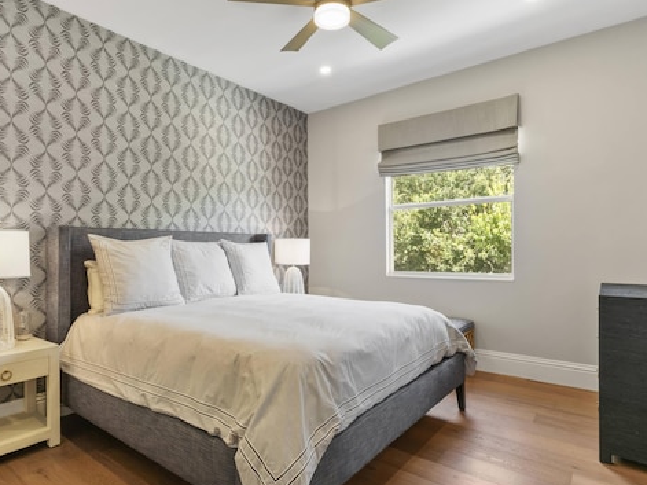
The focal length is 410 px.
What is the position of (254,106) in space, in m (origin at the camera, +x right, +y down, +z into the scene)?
(-0.73, -1.42, 4.27)

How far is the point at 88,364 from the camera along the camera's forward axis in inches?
87.2

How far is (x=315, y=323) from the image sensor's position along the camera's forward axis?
2075mm

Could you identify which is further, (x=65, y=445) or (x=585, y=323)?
(x=585, y=323)

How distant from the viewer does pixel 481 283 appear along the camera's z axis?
379cm

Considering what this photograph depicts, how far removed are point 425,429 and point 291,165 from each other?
3135 millimetres

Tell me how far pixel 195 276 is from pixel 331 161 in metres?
2.37

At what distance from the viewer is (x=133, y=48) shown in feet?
10.3

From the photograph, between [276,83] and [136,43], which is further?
[276,83]

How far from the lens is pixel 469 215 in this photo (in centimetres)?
396

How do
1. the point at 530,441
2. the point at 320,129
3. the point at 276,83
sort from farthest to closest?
the point at 320,129 → the point at 276,83 → the point at 530,441

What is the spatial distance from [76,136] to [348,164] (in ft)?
8.94

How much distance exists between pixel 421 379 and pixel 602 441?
93 cm

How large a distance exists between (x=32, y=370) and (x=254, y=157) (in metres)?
2.82

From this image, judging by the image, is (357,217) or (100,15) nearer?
(100,15)

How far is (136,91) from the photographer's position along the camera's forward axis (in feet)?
10.3

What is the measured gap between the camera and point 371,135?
14.5ft

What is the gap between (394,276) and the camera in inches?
168

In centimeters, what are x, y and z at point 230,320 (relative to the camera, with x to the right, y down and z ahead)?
(-49, 41, 211)

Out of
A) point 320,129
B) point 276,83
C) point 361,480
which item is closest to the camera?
point 361,480

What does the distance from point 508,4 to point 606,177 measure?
57.1 inches

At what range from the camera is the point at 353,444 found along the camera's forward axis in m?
1.67

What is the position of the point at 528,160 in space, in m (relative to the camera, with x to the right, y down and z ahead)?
(1.67, -0.68, 3.57)
